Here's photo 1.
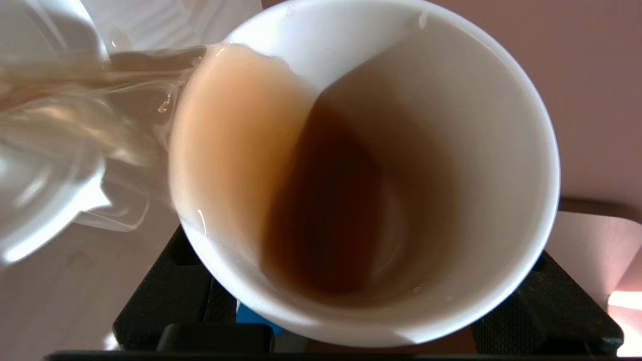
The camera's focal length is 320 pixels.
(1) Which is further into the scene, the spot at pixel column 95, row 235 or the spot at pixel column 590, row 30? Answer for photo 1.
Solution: the spot at pixel column 590, row 30
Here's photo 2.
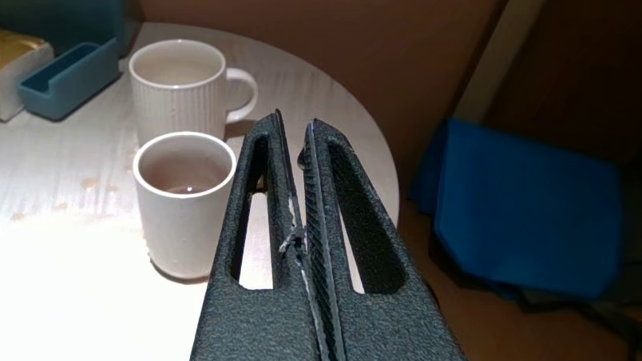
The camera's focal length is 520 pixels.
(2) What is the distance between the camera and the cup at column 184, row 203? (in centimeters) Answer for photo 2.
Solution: approx. 33.2 centimetres
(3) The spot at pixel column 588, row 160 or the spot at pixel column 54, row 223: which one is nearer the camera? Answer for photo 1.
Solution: the spot at pixel column 54, row 223
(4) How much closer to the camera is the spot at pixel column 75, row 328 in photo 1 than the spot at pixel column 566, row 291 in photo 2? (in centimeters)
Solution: 64.8 centimetres
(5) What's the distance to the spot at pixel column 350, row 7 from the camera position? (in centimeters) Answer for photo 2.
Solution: approx. 78.7 centimetres
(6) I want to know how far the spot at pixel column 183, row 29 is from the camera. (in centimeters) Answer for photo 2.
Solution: approx. 73.8 centimetres
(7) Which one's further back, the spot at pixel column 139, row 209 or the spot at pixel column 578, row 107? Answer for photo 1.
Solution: the spot at pixel column 578, row 107
